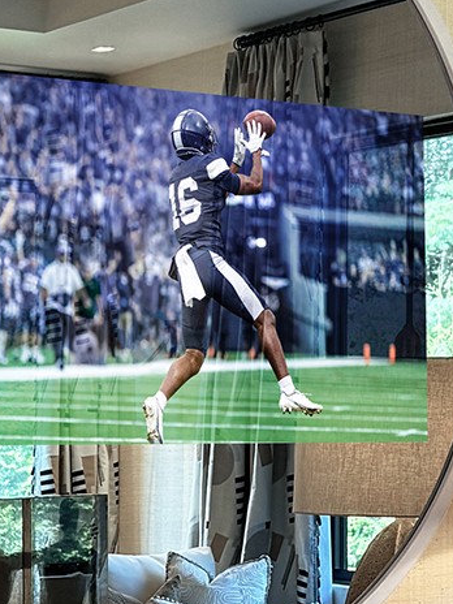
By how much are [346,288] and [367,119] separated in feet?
0.71

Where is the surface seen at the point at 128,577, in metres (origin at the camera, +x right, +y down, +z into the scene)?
(-0.11, 0.31, 1.80)

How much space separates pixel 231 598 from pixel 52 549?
0.37m

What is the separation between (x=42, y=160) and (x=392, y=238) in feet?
1.69

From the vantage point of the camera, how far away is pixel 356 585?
1998 millimetres

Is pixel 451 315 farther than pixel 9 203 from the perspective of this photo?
Yes

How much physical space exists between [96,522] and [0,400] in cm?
20

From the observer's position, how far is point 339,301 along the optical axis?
2.02 m

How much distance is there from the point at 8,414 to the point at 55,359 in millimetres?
83

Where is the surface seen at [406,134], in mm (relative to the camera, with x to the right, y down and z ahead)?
(230, -213, 2104)

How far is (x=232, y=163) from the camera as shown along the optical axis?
1.94m

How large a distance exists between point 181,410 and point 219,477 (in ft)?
0.31

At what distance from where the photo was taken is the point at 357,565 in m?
2.00

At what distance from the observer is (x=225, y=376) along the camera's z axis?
6.29ft

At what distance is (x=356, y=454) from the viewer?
203cm

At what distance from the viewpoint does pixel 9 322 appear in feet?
5.72

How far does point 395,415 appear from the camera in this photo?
208 centimetres

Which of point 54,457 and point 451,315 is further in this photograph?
point 451,315

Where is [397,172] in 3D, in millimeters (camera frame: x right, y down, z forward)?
(218, -165, 2099)

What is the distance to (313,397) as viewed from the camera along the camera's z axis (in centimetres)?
199
